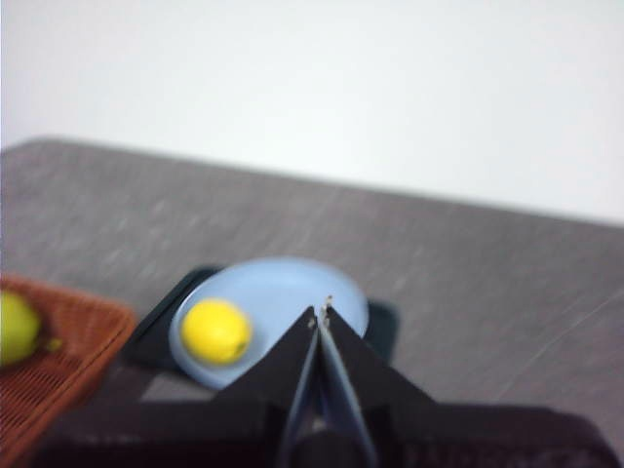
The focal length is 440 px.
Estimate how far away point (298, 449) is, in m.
0.085
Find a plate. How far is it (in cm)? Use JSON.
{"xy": [284, 293], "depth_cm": 52.0}
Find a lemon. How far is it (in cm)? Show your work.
Location: (216, 331)
Endpoints: (184, 315), (245, 348)
Size in pixels = sqrt((245 - 184)^2 + (348 - 315)^2) = 69 px
Physical size: about 6.8 cm
Depth = focal length * physical size / size in pixels = 440 * 6.8 / 69 = 43.4 cm
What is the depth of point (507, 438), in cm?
5.3
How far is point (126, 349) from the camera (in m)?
0.446
